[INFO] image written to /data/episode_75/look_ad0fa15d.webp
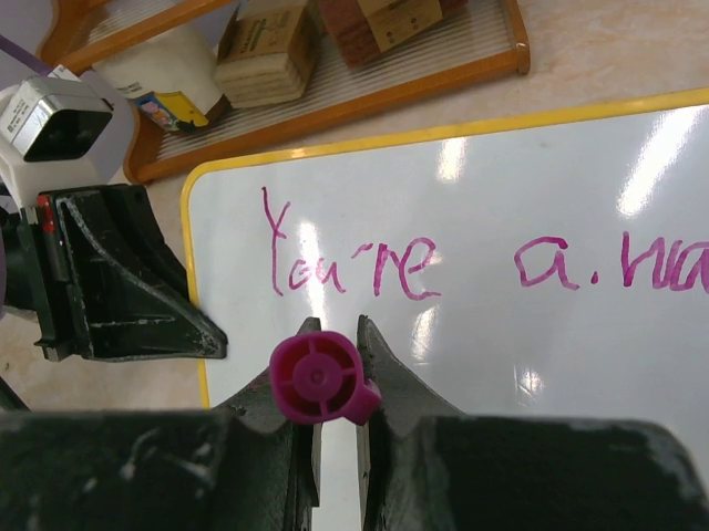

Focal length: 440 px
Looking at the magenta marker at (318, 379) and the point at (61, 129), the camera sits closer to the magenta marker at (318, 379).
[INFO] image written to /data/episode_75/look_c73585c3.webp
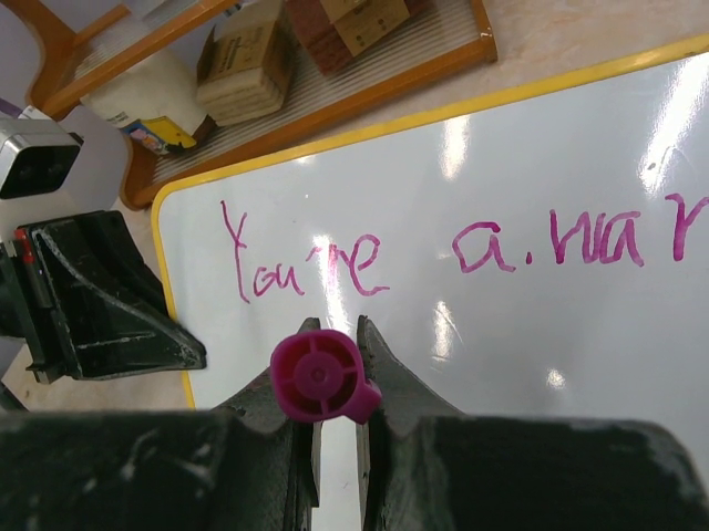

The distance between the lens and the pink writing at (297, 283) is 226 millimeters.
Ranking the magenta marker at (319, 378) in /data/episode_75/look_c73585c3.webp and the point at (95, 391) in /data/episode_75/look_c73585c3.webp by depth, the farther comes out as the point at (95, 391) in /data/episode_75/look_c73585c3.webp.
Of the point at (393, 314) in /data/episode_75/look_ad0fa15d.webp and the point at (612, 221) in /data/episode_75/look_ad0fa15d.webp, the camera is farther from the point at (393, 314) in /data/episode_75/look_ad0fa15d.webp.
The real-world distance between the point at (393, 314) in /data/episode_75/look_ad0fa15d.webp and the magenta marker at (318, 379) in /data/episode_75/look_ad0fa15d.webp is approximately 132 millimeters.
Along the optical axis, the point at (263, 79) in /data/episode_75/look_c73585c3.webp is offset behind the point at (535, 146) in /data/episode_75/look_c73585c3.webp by 327 millimeters.
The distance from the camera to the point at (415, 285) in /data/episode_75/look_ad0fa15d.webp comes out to 201 millimeters.
